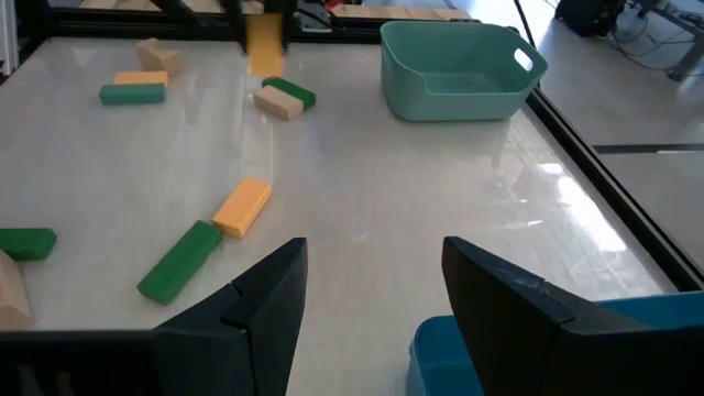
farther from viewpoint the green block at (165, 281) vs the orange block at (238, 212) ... The orange block
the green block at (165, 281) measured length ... 7.4 cm
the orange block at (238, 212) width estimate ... 3.2 cm
